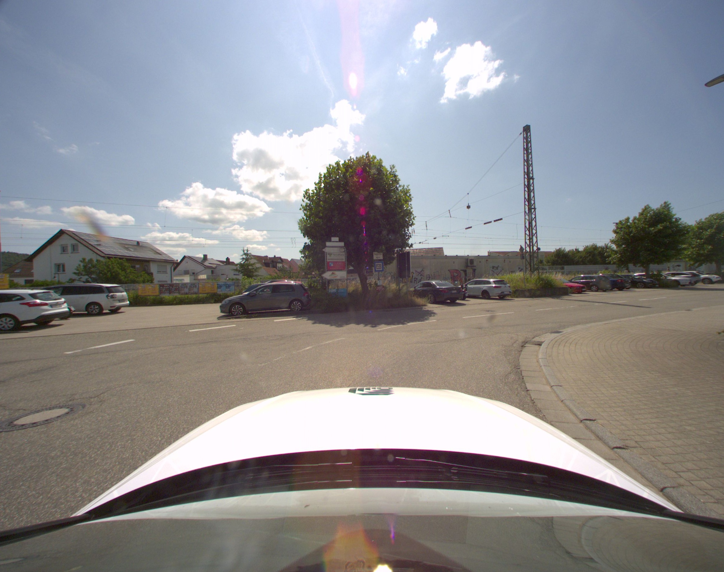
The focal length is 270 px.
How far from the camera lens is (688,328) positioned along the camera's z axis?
7.56m

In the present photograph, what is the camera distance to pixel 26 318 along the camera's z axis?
10.0 m

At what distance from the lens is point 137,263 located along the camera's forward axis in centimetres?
4415

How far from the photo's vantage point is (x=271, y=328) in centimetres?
961

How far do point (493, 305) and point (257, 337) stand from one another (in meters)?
12.3

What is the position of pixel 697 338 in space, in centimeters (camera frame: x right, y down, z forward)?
(750, 122, 615)

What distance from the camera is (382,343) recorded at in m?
6.85

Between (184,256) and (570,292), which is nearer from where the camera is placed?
(570,292)

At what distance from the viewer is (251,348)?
6.55 meters

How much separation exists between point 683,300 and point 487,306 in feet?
36.7

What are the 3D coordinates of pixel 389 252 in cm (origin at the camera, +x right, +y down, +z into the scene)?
(132, -183, 1586)

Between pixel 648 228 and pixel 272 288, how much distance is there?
35.9 metres

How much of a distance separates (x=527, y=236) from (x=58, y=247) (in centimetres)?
5987

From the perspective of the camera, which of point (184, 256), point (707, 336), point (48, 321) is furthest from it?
point (184, 256)

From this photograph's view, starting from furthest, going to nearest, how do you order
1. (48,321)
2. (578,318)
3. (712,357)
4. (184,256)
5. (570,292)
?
(184,256) > (570,292) > (48,321) > (578,318) > (712,357)

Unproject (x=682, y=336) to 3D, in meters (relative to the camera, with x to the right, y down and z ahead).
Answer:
(7.55, 1.23, 6.48)

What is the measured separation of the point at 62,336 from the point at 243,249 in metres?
44.5

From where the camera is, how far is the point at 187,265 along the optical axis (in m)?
60.8

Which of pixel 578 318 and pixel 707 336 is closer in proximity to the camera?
pixel 707 336

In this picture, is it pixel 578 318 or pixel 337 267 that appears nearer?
pixel 578 318

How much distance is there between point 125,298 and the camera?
15.6 metres

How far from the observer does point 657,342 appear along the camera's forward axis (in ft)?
19.4

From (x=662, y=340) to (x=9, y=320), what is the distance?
20.0 metres
